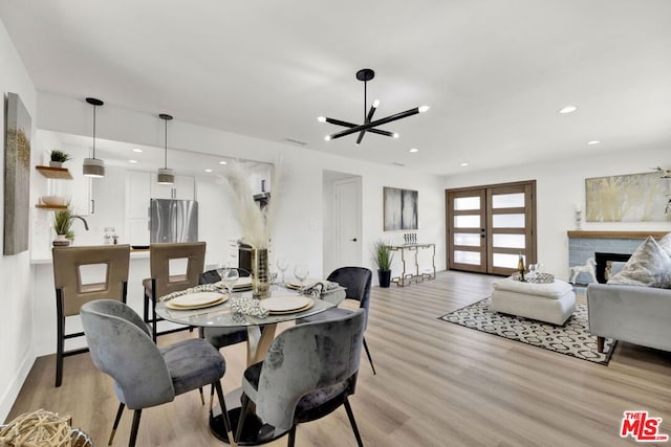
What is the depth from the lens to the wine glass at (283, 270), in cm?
217.6
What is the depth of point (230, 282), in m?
1.876
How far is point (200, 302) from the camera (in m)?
1.563
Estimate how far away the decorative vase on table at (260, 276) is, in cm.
187.7
